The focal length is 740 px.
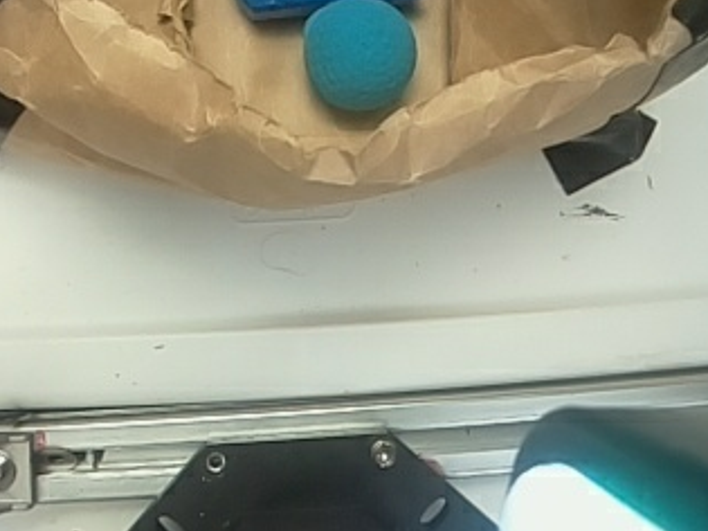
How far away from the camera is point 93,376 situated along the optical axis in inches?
10.73

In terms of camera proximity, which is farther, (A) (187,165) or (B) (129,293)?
(B) (129,293)

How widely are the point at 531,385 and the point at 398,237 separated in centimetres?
7.6

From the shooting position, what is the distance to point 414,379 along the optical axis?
0.292 meters

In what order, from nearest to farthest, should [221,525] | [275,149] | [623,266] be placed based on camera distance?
[275,149] < [221,525] < [623,266]

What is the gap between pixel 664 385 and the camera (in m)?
0.307

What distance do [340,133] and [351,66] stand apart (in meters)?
0.030

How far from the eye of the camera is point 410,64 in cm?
26.3

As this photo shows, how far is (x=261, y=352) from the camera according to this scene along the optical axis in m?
0.282

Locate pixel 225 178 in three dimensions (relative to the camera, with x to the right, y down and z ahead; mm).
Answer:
(-31, -21, 179)

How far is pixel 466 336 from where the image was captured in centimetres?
29.5

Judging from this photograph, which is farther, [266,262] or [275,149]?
[266,262]

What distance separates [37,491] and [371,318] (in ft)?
0.467

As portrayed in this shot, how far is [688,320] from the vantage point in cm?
30.8

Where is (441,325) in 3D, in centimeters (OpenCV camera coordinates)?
(3.3, 2.2, 29.3)

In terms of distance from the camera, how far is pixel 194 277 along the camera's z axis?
10.97 inches

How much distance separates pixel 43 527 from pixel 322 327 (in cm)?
13.1

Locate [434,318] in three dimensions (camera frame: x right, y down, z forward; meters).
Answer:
(0.031, 0.020, 0.293)

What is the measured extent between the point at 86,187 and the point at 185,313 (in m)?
0.062

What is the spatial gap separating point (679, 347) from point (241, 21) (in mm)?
210

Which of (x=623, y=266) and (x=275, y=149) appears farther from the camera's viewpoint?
(x=623, y=266)

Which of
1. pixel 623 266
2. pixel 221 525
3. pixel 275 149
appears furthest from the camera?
pixel 623 266

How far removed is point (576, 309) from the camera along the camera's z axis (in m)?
0.301
